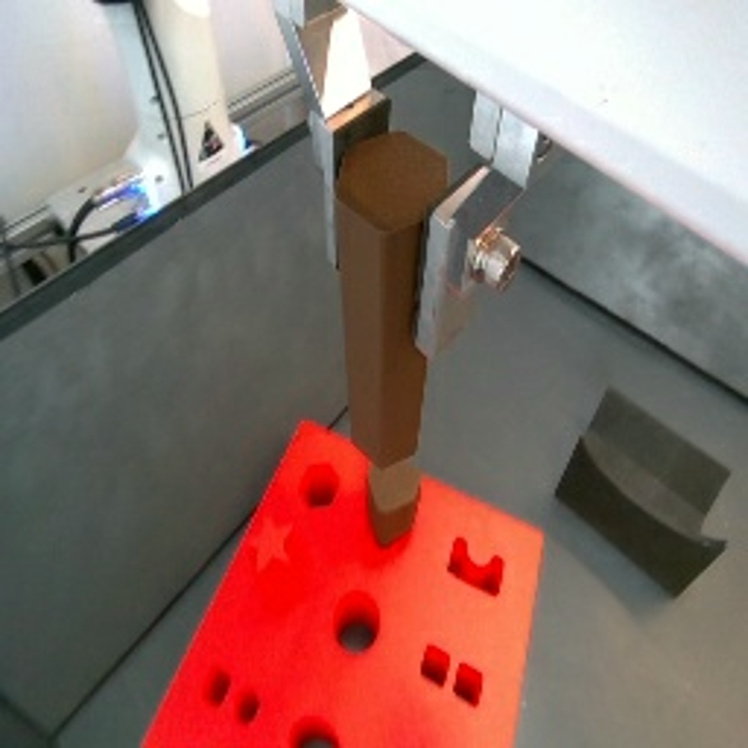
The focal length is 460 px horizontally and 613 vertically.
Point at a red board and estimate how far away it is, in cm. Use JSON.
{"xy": [317, 632], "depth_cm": 34.3}
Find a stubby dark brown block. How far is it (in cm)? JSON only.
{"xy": [387, 185], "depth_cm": 12.3}
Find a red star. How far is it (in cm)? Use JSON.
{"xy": [270, 544], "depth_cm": 32.3}
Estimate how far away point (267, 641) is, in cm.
34.0
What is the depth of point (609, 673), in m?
0.374
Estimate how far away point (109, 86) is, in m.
0.828
